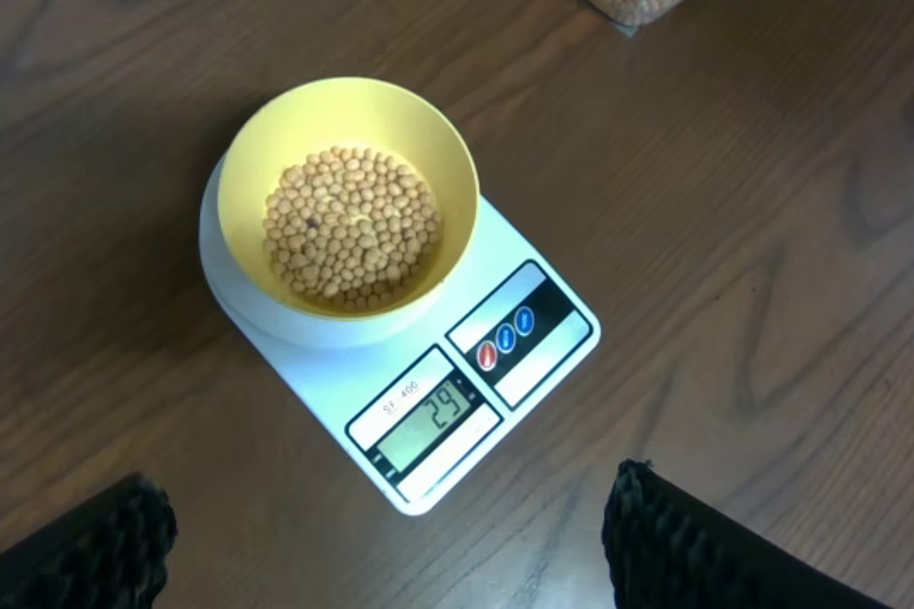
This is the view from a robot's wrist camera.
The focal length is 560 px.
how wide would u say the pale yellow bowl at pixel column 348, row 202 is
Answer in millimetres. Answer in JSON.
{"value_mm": 117}

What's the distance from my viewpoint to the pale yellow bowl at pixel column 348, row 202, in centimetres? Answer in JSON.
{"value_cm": 29.1}

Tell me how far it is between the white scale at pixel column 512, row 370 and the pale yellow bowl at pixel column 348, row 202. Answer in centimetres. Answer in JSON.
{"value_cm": 12.6}

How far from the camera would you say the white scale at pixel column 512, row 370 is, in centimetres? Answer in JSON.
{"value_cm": 30.3}

